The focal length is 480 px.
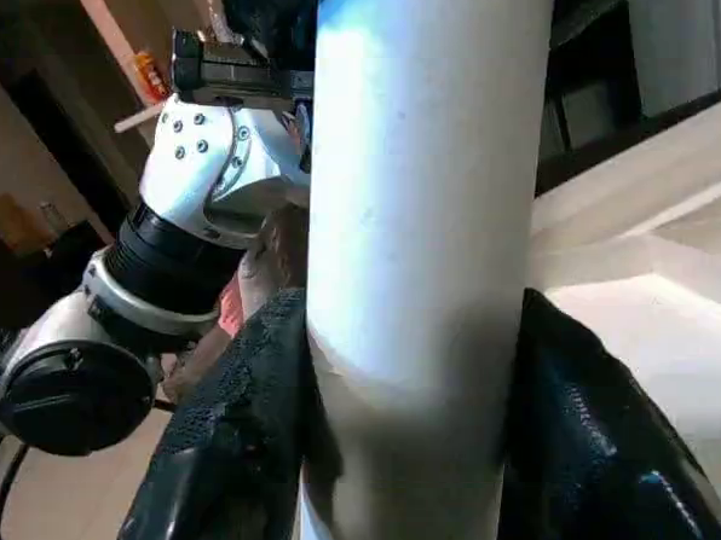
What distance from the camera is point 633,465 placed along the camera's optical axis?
0.198ft

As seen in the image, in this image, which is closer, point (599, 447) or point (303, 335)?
point (599, 447)

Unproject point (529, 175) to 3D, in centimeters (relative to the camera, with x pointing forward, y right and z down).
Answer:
(8.1, 2.8, -1.6)

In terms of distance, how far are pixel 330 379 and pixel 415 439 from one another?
0.69 inches

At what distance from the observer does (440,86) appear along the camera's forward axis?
71 millimetres

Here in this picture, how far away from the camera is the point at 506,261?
8.0 centimetres

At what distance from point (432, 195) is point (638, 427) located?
4.4 centimetres

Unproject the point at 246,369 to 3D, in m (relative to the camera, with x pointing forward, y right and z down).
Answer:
(0.077, -0.018, 0.016)

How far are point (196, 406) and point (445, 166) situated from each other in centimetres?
5.2

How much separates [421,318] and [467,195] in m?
0.021

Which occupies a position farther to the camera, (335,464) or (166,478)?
(335,464)

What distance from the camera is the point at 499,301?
0.080 m

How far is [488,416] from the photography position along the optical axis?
0.083 meters

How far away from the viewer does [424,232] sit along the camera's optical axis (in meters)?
0.076

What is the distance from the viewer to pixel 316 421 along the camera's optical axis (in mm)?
87

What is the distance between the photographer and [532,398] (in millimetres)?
80

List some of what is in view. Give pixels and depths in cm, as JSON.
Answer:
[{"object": "leg", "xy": [421, 222], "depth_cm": 7.5}]
